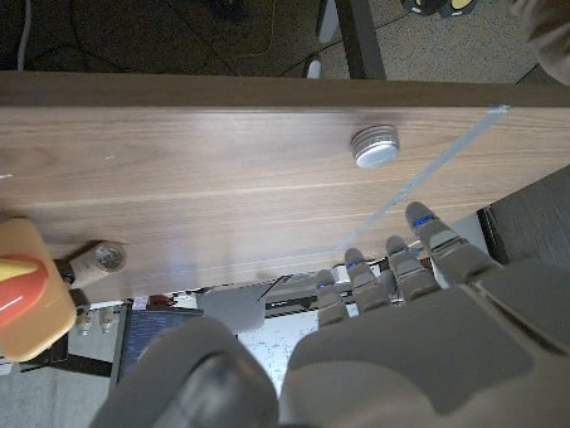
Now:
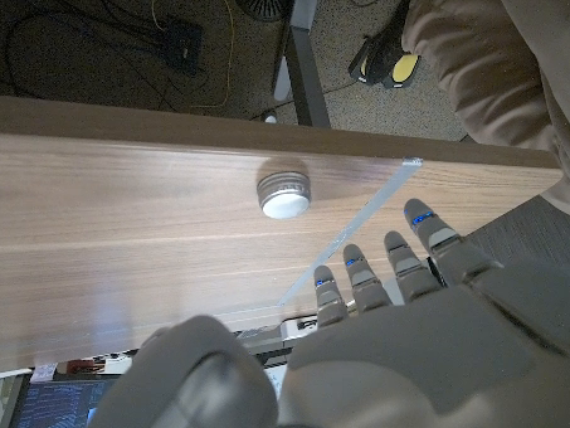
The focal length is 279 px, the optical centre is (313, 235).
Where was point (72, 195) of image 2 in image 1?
[210, 153]
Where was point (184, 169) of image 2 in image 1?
[298, 127]
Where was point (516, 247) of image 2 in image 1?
out of view
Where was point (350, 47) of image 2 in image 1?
out of view
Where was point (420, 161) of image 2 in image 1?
[506, 108]
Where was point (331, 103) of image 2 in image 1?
[381, 41]
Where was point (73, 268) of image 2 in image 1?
[190, 214]
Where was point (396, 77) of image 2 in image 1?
[456, 4]
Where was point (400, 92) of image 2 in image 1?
[459, 21]
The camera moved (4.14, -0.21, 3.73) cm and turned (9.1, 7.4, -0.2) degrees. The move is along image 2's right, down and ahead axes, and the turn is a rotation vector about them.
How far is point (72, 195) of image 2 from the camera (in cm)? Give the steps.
Same point in image 1: (210, 153)
Lens distortion: small, but non-square pixels can throw off triangulation
Estimated depth ≈ 16.9 cm
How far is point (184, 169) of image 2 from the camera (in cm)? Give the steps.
Same point in image 1: (298, 127)
Lens distortion: small, but non-square pixels can throw off triangulation
Estimated depth ≈ 16.8 cm
